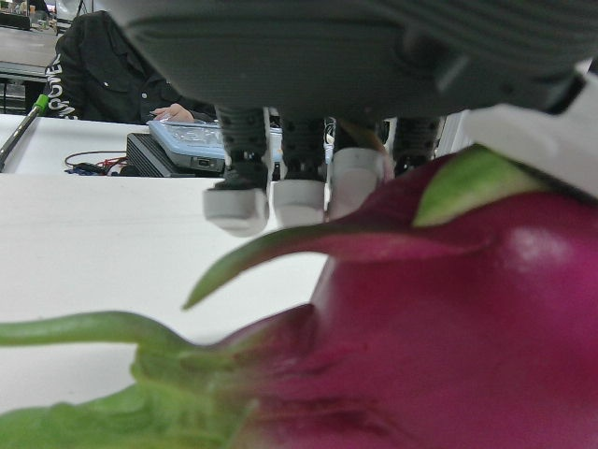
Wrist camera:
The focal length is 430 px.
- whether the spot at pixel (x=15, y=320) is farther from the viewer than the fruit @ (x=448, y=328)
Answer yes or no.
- yes
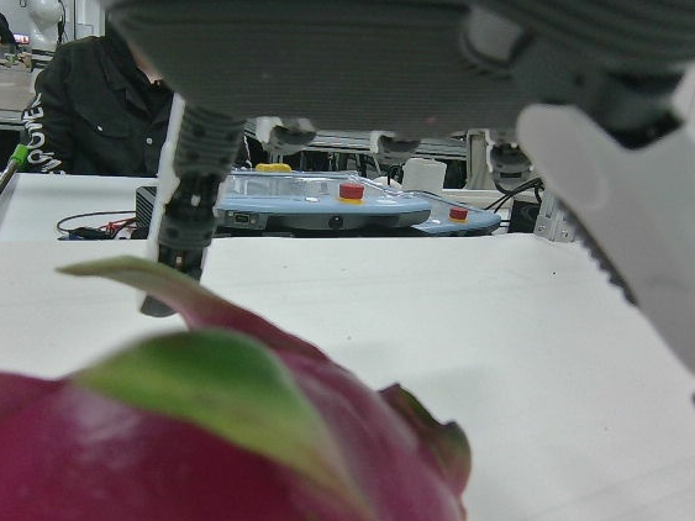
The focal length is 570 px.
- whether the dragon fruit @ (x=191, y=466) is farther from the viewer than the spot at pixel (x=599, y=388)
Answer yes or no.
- no
